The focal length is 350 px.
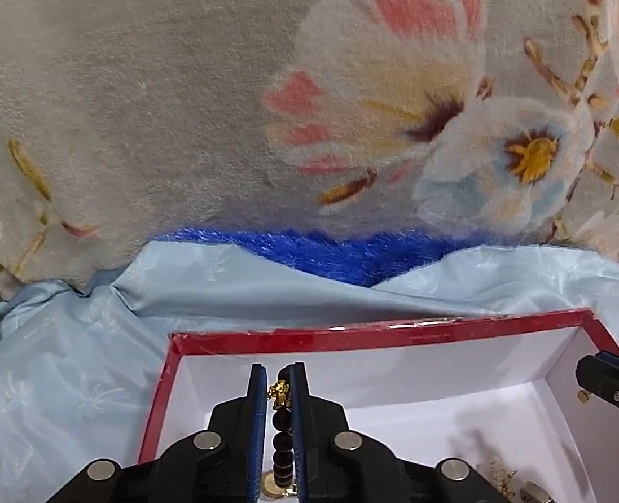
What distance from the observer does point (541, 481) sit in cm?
18.0

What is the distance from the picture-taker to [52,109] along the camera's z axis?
0.665 feet

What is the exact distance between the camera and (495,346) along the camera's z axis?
220 millimetres

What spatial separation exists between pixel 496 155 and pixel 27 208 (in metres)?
0.452

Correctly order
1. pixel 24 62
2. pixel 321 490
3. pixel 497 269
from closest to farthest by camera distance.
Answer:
pixel 321 490, pixel 24 62, pixel 497 269

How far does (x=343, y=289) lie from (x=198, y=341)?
0.113m

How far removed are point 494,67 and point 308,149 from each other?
0.578 feet

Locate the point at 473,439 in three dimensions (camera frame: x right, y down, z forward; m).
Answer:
(0.131, 0.140, 0.219)

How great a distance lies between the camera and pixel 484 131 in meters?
0.272

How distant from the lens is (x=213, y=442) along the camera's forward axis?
0.233 feet

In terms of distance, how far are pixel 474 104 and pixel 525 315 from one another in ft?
0.569

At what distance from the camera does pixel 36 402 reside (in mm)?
202

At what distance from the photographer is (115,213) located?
0.283 metres

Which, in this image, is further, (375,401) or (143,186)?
(143,186)

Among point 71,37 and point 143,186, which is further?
point 143,186

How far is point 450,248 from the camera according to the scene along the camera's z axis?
355 millimetres

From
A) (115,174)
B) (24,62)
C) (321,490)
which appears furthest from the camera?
(115,174)

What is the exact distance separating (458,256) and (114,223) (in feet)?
1.071

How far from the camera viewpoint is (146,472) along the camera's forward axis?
0.210ft

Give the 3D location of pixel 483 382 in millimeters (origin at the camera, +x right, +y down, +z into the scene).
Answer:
(145, 102, 244)

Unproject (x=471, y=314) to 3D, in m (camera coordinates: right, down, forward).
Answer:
(0.122, 0.044, 0.238)

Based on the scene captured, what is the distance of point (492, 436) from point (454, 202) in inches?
8.73

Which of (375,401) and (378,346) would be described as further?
(375,401)
